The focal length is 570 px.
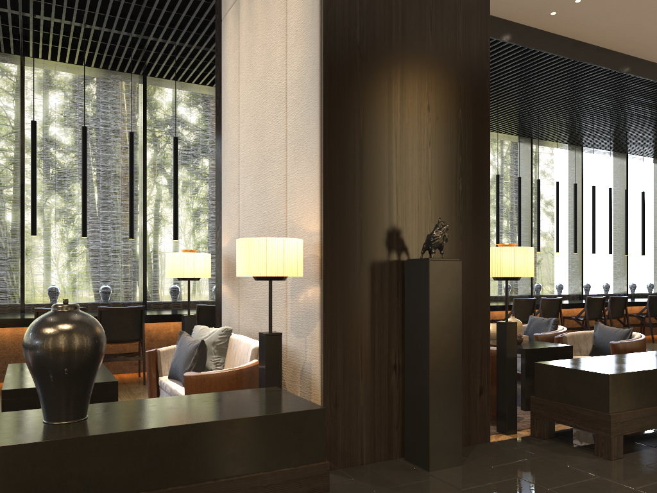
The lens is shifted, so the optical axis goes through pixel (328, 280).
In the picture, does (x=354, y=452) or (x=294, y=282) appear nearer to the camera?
(x=354, y=452)

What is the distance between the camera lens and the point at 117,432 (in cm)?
213

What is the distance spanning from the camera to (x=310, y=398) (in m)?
3.43

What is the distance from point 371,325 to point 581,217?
1022 cm

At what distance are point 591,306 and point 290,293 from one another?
23.7ft

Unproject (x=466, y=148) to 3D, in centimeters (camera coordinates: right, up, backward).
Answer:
(90, 86, -371)

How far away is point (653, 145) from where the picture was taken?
11989 mm

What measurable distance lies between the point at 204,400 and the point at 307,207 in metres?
1.35

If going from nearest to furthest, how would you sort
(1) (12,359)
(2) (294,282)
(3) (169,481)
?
(3) (169,481) → (2) (294,282) → (1) (12,359)

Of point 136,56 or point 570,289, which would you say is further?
point 570,289

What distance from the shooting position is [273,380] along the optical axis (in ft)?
10.4

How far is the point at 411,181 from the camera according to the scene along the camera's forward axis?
3.51 meters

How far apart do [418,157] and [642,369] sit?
6.46 feet

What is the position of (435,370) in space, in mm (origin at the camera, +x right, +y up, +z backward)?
(607, -515, -3229)

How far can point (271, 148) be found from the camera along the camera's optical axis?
3980 mm

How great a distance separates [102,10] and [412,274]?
502 centimetres

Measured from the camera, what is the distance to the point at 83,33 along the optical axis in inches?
278

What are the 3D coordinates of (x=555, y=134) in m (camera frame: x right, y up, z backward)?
(4.43, 2.84, -11.07)

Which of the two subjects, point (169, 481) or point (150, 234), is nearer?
point (169, 481)

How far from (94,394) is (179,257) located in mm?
1728

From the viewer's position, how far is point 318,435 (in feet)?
8.25

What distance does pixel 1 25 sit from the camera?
21.1 ft

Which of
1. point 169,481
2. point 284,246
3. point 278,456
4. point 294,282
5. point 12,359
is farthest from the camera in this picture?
point 12,359
